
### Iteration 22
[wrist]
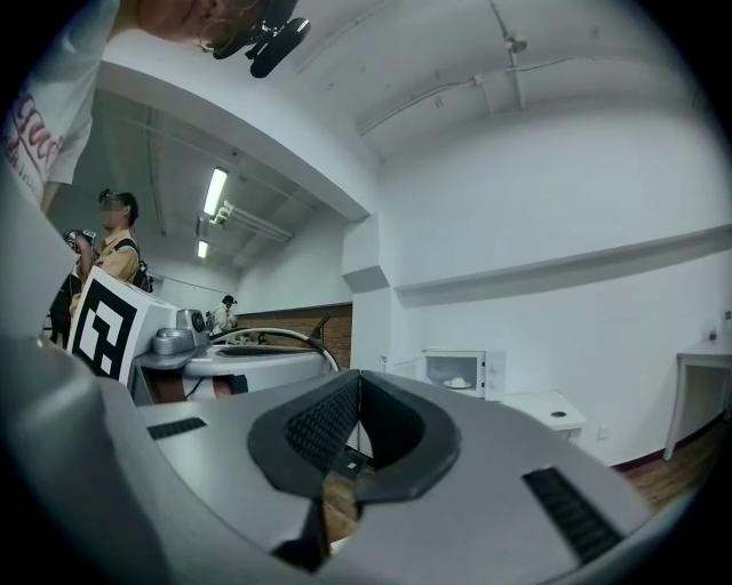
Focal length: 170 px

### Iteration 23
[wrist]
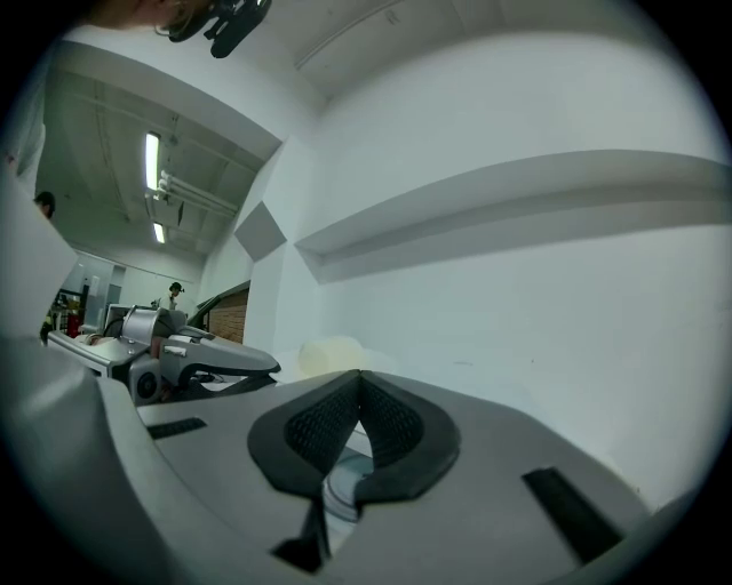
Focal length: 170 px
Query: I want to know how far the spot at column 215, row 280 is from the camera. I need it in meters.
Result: Approx. 2.03 m
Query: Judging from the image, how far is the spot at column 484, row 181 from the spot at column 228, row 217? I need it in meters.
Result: Approx. 3.42 m
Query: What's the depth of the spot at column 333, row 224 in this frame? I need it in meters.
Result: Approx. 0.58 m
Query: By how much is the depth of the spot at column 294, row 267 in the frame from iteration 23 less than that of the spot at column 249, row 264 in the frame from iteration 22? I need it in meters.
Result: 4.08 m
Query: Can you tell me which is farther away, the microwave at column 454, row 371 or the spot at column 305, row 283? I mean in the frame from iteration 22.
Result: The spot at column 305, row 283
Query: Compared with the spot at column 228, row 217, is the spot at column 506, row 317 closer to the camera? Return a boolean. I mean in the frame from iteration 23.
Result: True
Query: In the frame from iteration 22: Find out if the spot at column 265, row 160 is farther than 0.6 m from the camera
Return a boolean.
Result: True
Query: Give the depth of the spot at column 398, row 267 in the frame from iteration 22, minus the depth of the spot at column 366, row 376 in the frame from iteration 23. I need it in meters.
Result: 1.28 m
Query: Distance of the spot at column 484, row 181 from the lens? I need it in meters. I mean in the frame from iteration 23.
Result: Approx. 0.35 m
